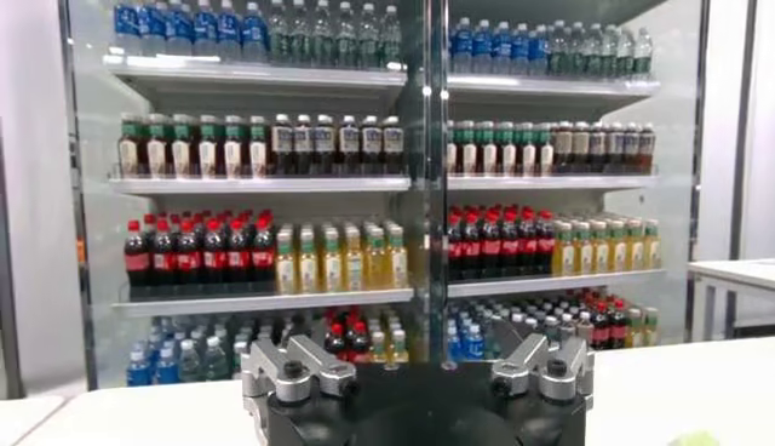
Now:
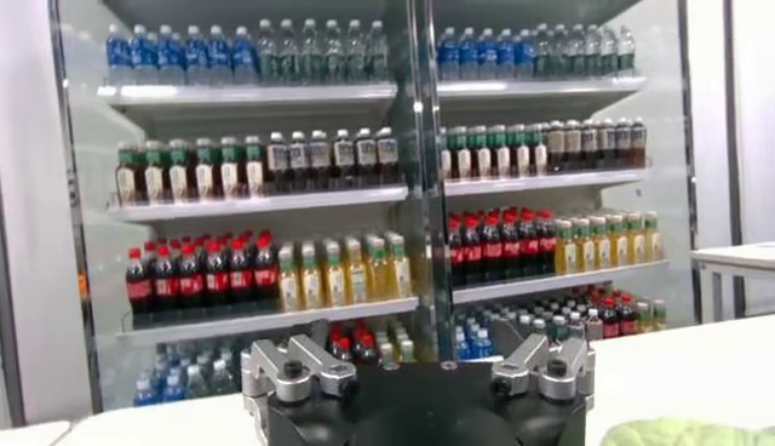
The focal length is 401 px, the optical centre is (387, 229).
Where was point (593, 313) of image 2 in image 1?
[585, 316]
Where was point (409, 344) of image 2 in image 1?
[401, 334]
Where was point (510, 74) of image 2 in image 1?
[523, 70]
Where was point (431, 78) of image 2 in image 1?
[442, 68]
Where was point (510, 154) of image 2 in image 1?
[516, 152]
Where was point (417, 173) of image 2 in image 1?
[421, 165]
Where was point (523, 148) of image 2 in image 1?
[530, 147]
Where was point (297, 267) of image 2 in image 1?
[295, 250]
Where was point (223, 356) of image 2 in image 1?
[217, 333]
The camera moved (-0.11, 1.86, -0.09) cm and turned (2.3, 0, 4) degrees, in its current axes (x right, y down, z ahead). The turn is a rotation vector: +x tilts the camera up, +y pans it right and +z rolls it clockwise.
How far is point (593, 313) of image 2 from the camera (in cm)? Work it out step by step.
Match in image 1: (585, 316)
Lens distortion: small
With the camera's turn undone = (585, 316) rotated by (-2.3, 0, -4) degrees = (593, 319)
Parallax in y = 319 − 313 = 6 px, too small to triangulate
Depth by eye ≈ 143.6 cm
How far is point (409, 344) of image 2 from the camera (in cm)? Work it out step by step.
Match in image 1: (401, 334)
Lens distortion: small
With the camera's turn undone = (401, 334) rotated by (-2.3, 0, -4) degrees = (409, 350)
Parallax in y = 350 − 344 = 6 px, too small to triangulate
Depth by eye ≈ 131.2 cm
